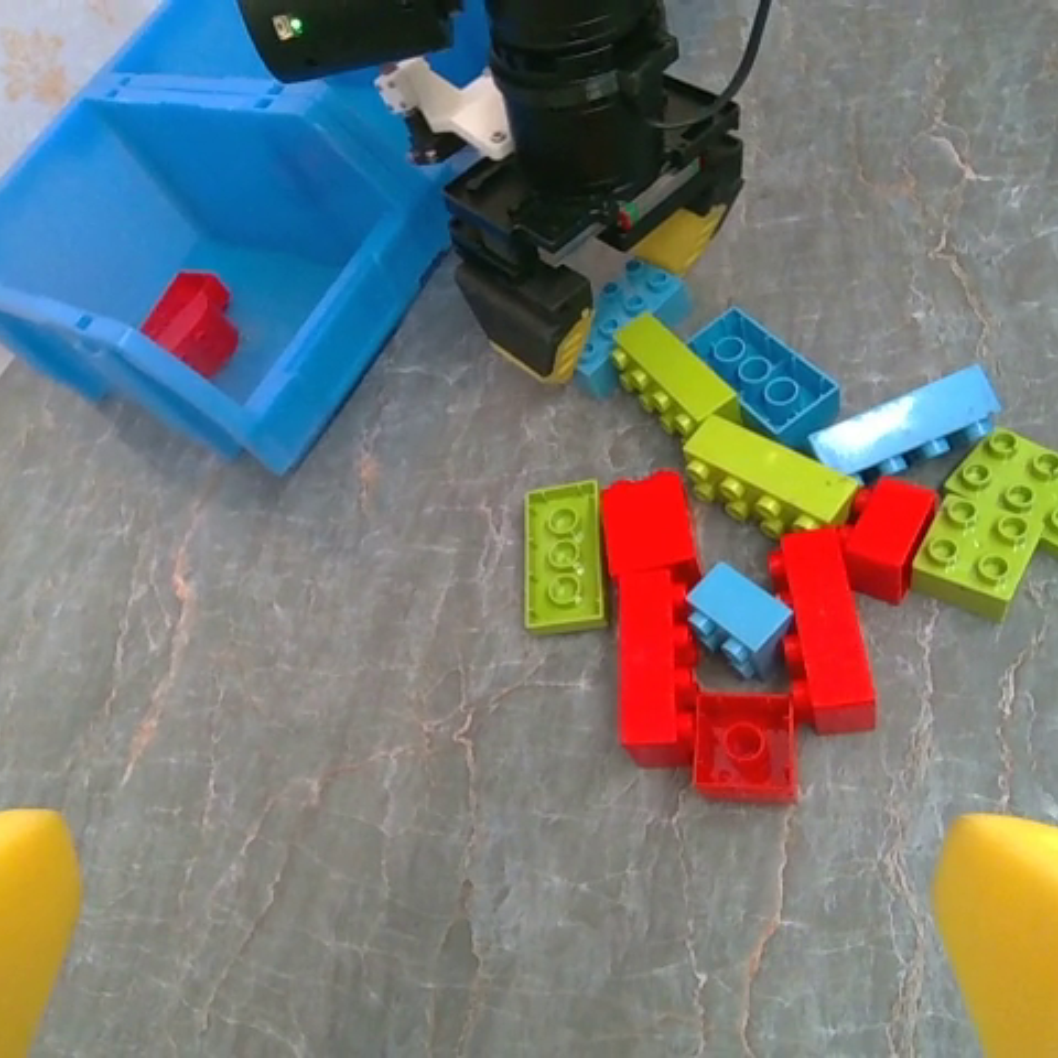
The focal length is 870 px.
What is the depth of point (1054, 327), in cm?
33.8
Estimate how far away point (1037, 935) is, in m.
0.078
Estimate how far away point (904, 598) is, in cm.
30.9
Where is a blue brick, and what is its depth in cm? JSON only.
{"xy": [739, 622], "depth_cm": 29.4}
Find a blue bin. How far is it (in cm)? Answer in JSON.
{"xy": [181, 164], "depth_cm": 51.2}
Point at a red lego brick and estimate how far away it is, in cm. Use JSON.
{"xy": [834, 682], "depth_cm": 27.5}
